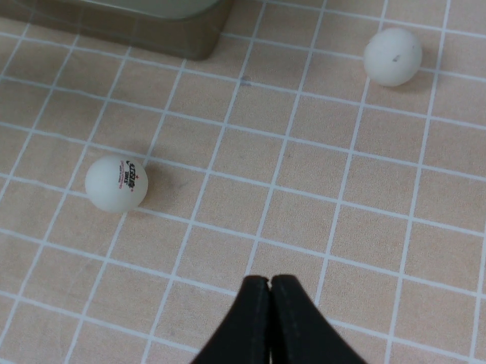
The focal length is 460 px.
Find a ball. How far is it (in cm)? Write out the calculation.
Location: (394, 49)
Edges: (368, 43), (417, 70)
Apparent size = sqrt((417 - 368)**2 + (70 - 43)**2) = 56 px
True size ~ 3.9 cm
Depth = focal length * true size / apparent size = 460 * 3.9 / 56 = 32.0 cm
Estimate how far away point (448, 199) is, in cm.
30.9
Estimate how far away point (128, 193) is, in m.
0.297
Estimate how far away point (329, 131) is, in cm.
33.3
